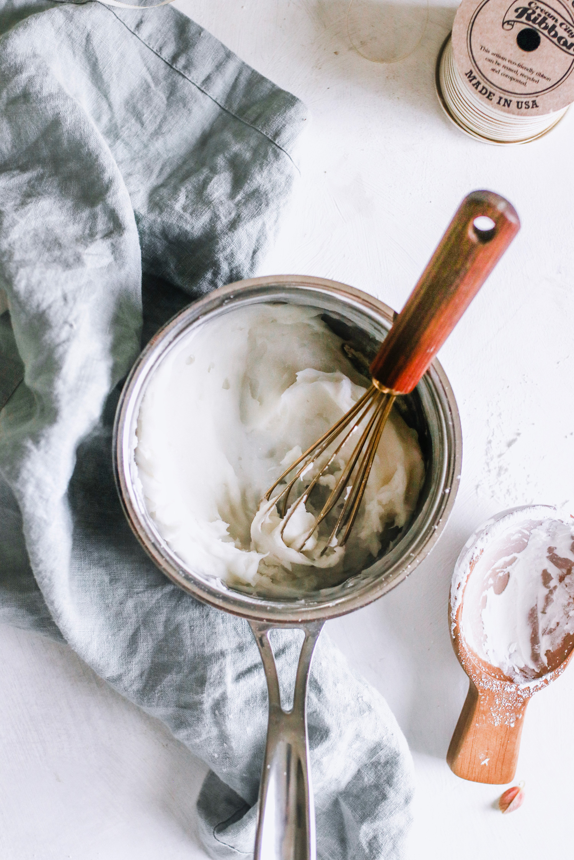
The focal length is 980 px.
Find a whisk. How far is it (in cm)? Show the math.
Position in the image: (403, 359)
Endpoints: (292, 544), (501, 198)
Size in the image = √((501 − 292)² + (544 − 198)²) = 404 px
Real size ≈ 17.3 cm
Depth = focal length × real size / size in the image = 980 × 17.3 / 404 = 42.0 cm
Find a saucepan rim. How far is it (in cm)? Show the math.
Position in the image: (358, 582)
Endpoints: (193, 304), (376, 597)
Size in the image = √((376 − 193)² + (597 − 304)²) = 345 px
Real size ≈ 17.3 cm
Depth = focal length × real size / size in the image = 980 × 17.3 / 345 = 49.1 cm
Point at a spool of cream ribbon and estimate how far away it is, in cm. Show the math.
Position in the image: (482, 112)
Endpoints: (437, 81), (534, 139)
Size in the image = √((534 − 437)² + (139 − 81)²) = 113 px
Real size ≈ 6.6 cm
Depth = focal length × real size / size in the image = 980 × 6.6 / 113 = 57.2 cm
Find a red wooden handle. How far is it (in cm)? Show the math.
Position in the image: (446, 289)
Endpoints: (385, 387), (501, 198)
Size in the image = √((501 − 385)² + (387 − 198)²) = 222 px
Real size ≈ 9.2 cm
Depth = focal length × real size / size in the image = 980 × 9.2 / 222 = 40.6 cm
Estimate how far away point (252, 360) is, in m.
0.544
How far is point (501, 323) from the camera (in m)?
0.603
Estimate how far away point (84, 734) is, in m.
0.602
